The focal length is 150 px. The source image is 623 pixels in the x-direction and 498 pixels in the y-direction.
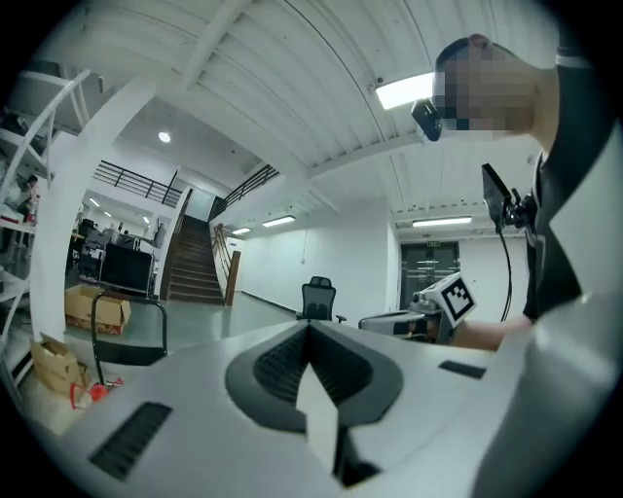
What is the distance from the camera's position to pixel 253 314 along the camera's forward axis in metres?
2.751

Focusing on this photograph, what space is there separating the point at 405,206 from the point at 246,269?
5.197 metres

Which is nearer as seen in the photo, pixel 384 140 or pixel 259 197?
pixel 384 140

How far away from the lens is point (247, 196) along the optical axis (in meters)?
3.604

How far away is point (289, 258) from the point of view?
386.5 cm

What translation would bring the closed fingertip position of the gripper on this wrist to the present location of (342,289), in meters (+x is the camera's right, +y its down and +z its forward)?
(0.635, 0.717, 2.639)

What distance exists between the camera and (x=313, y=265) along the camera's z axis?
3316 mm

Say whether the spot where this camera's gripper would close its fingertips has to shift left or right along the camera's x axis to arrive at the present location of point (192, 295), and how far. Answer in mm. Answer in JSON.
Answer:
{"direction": "left", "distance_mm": 2445}

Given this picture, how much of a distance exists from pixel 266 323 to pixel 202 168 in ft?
22.748

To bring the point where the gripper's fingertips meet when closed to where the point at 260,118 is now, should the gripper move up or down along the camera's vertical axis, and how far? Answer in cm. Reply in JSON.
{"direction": "up", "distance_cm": 163.6}

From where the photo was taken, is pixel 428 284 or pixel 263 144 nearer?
pixel 263 144

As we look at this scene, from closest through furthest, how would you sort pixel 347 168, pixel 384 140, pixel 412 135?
pixel 412 135, pixel 384 140, pixel 347 168

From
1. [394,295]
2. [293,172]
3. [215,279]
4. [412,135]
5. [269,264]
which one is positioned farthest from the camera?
[269,264]

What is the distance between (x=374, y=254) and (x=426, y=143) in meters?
1.869

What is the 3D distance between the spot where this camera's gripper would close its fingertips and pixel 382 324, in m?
0.159

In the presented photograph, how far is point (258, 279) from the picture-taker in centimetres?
452.7

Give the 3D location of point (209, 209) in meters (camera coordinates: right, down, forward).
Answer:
(-5.239, -2.127, 6.803)

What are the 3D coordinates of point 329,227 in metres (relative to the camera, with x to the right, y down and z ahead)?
(0.468, -0.512, 3.282)

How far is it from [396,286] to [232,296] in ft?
13.143

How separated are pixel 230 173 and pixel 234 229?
291.7 cm

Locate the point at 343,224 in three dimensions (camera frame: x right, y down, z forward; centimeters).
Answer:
(73.3, -54.6, 307.1)

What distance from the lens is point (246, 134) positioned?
145.3 centimetres

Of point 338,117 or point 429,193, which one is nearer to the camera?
point 338,117

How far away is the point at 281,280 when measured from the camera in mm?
3870

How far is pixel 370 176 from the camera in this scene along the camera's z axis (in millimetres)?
2158

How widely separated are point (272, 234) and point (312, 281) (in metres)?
2.906

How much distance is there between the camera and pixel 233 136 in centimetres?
138.4
